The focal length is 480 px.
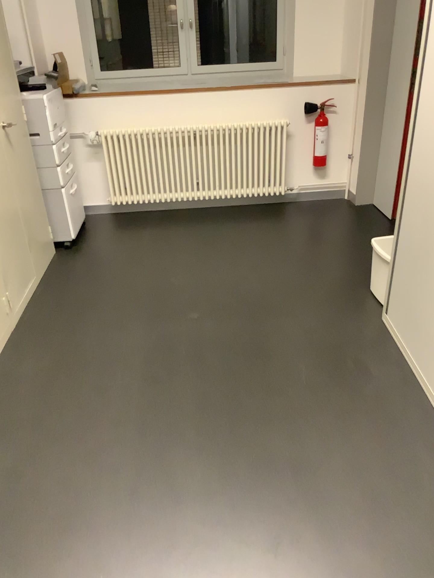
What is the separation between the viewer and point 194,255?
10.9 ft

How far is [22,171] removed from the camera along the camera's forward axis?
284 centimetres

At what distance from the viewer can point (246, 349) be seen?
2334 mm

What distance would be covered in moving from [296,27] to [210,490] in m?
3.82

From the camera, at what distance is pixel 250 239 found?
3.53 metres

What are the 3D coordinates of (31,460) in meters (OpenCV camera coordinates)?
(-0.68, 0.66, 1.78)

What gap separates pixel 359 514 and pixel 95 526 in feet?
2.77

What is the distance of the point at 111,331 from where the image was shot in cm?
251

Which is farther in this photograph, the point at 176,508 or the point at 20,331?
the point at 20,331

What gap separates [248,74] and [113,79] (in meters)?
1.23

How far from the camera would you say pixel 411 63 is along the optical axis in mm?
2014

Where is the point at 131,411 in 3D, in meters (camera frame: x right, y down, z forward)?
(-0.35, 0.53, 1.99)

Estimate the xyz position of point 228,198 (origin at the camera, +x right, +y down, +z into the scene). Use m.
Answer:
(0.11, -0.73, 4.16)

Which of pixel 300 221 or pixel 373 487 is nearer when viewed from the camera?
pixel 373 487

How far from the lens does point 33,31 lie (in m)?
3.65

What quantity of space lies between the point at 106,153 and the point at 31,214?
112 cm

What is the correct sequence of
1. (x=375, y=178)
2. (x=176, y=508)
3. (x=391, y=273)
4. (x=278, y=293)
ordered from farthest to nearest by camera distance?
(x=375, y=178)
(x=278, y=293)
(x=391, y=273)
(x=176, y=508)

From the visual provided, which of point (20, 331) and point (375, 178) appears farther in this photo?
point (375, 178)

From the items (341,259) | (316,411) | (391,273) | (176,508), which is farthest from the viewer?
(341,259)

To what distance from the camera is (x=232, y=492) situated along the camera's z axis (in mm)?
1629

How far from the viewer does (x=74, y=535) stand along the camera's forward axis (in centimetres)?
151

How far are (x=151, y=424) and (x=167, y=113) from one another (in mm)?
2740

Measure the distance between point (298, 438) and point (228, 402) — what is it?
333mm
